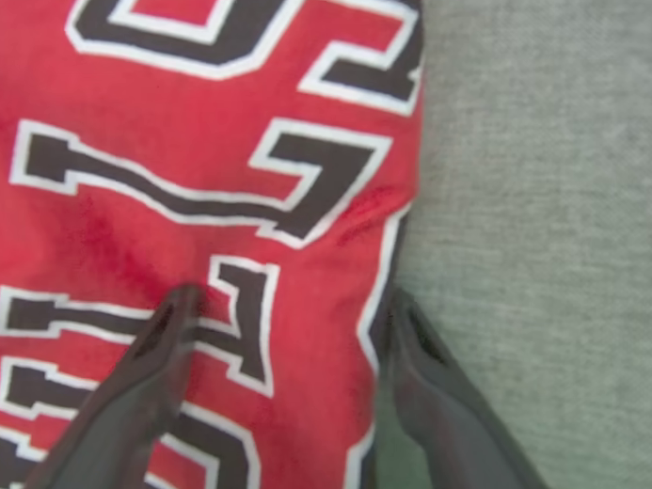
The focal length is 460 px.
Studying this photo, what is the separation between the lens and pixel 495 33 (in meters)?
0.098

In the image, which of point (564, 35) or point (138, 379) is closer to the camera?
point (138, 379)

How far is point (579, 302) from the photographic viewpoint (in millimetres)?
88

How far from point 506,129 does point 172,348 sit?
0.077 metres

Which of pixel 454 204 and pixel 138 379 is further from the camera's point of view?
pixel 454 204

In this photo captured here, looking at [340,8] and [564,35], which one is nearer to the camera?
[340,8]

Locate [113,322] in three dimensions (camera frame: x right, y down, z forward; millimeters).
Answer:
(-47, 17, 97)

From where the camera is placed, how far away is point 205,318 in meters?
0.096

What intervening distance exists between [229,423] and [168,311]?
0.084 feet

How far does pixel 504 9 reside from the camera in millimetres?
98

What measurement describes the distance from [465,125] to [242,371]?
6.7 centimetres

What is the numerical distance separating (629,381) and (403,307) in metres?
0.042

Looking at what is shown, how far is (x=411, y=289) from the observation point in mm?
95

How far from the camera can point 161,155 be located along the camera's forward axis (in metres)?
0.083

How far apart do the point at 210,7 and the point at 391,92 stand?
1.28 inches

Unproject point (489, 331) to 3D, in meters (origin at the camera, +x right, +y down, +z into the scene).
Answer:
(0.031, 0.017, 0.091)

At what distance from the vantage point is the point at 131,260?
0.095 meters

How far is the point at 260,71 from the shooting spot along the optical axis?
0.250 feet

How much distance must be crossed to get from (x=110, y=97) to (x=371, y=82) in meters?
0.045

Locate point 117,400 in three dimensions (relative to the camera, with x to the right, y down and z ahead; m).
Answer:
(-0.033, 0.025, 0.070)

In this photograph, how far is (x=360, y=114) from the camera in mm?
81
